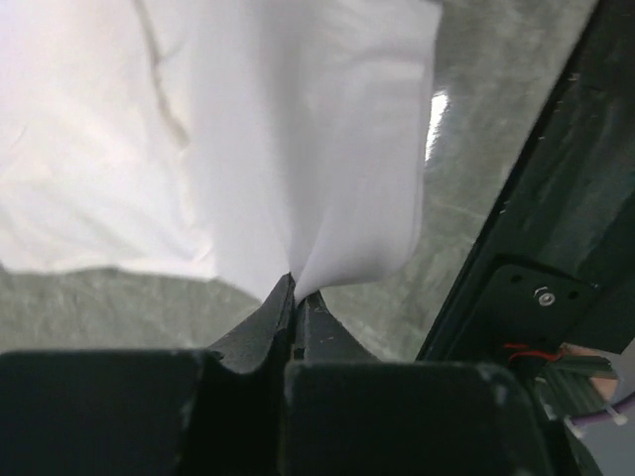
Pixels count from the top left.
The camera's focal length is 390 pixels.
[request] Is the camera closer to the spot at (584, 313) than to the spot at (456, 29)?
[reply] no
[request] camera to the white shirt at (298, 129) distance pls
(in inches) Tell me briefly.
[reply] Estimated at 9.1 in.
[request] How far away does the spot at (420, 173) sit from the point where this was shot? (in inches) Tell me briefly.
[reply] 9.3 in.
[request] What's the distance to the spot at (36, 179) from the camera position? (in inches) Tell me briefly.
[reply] Roughly 10.3 in from the viewpoint.
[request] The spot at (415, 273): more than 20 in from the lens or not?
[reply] no
